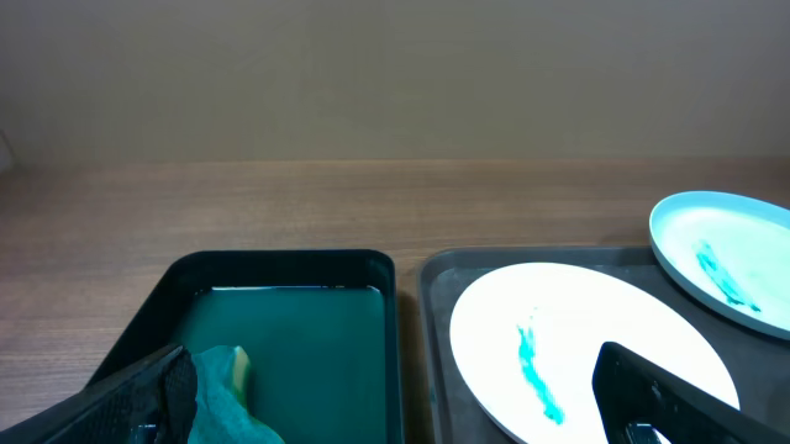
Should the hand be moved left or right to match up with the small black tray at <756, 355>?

Easy: right.

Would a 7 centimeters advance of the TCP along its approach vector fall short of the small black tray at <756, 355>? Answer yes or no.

yes

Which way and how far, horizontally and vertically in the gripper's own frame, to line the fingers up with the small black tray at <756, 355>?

Move the gripper 27.7 centimeters to the right and 15.3 centimeters down.

